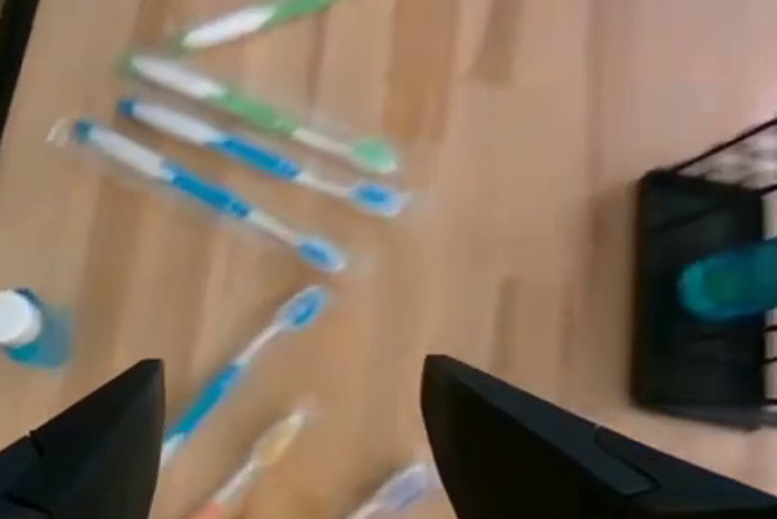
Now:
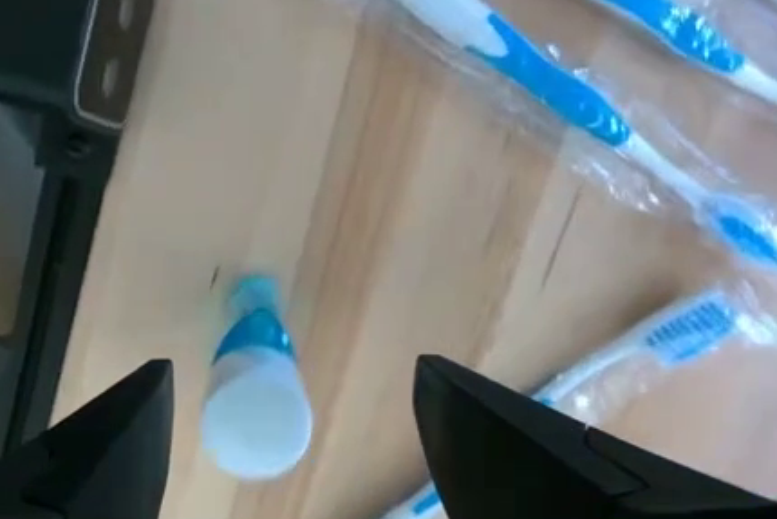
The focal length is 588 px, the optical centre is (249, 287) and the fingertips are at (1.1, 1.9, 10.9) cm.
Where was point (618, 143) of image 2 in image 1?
[245, 216]
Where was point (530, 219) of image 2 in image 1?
[210, 262]
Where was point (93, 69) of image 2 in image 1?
out of view
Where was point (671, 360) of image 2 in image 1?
[297, 326]
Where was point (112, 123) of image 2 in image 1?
out of view
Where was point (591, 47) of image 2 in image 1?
[224, 173]
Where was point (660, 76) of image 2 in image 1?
[267, 187]
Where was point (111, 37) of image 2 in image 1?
out of view
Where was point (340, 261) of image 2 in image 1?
[103, 295]
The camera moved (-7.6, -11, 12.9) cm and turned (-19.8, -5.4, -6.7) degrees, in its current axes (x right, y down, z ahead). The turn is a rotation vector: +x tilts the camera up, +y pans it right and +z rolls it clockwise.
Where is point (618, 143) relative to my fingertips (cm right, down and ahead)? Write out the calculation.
Match in image 1: (245, 216)
Lens distortion: small
Corrected for the turn = (245, 216) rotated by (19.8, 5.4, 6.7) degrees = (326, -6)
Parallax in x = 326 - 618 = -292 px
Pixels from centre = 326 - 249 = 77 px
Depth = (focal length * move right - pixels from centre * move ahead) / parallax = (588 * (-7.6) - 77 * 12.9) / (-292) = (-4468.8 - 993.3) / (-292) = -5462.1 / (-292) = 18.7 cm
Right of the camera: about 11.9 cm
Down from the camera: about -4.6 cm
Offset = (right, down, depth) - fingertips = (11.9, -4.6, 18.7) - (1.1, 1.9, 10.9) = (10.8, -6.5, 7.8) cm
Between the fingers? no
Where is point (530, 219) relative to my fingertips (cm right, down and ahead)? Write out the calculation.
Match in image 1: (210, 262)
Lens distortion: small
Corrected for the turn = (210, 262) rotated by (19.8, 5.4, 6.7) degrees = (281, 46)
Parallax in x = 281 - 530 = -249 px
Pixels from centre = 281 - 249 = 32 px
Depth = (focal length * move right - pixels from centre * move ahead) / parallax = (588 * (-7.6) - 32 * 12.9) / (-249) = (-4468.8 - 412.8) / (-249) = -4881.6 / (-249) = 19.6 cm
Right of the camera = (x - centre x) * depth / focal length = (530 - 249) * 19.6 / 588 = 9.4 cm
Down from the camera = (y - centre y) * depth / focal length = (219 - 287) * 19.6 / 588 = -2.3 cm
Offset = (right, down, depth) - fingertips = (9.4, -2.3, 19.6) - (1.1, 1.9, 10.9) = (8.3, -4.2, 8.7) cm
Between the fingers? no
